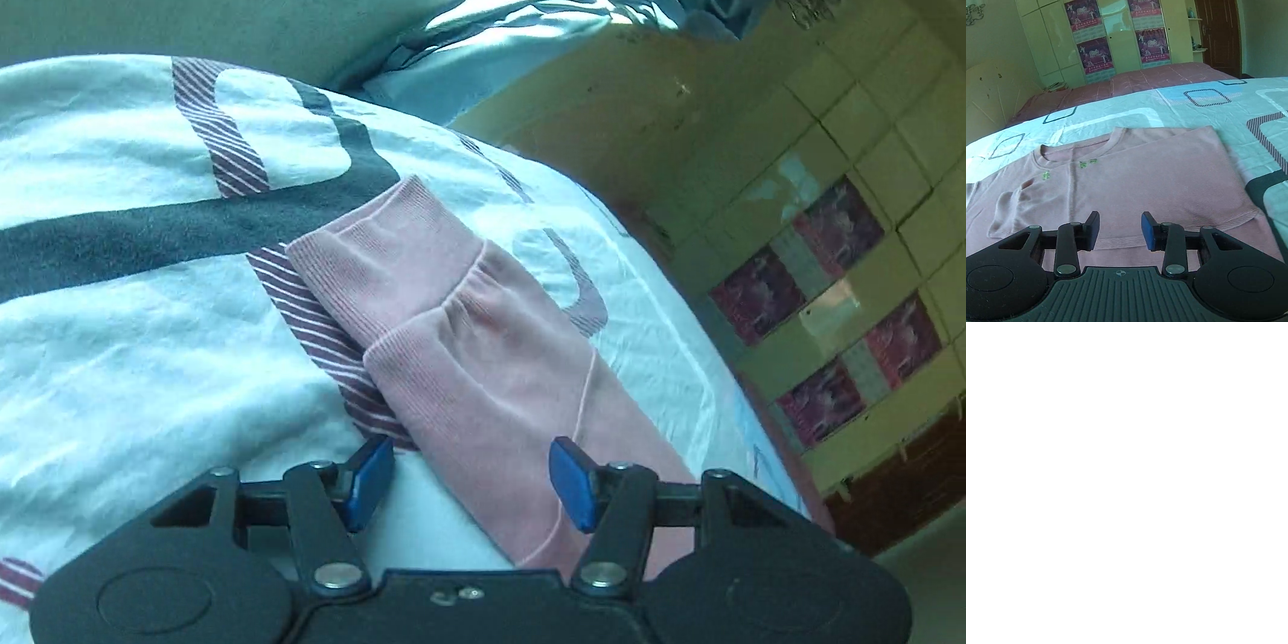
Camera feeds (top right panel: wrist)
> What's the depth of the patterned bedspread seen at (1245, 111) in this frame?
around 35.0 centimetres
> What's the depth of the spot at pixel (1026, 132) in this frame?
around 48.5 centimetres
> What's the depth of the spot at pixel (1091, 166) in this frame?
around 29.7 centimetres
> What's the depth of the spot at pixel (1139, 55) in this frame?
around 211.5 centimetres
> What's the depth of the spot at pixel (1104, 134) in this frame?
around 36.8 centimetres
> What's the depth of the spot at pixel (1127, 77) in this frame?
around 155.1 centimetres
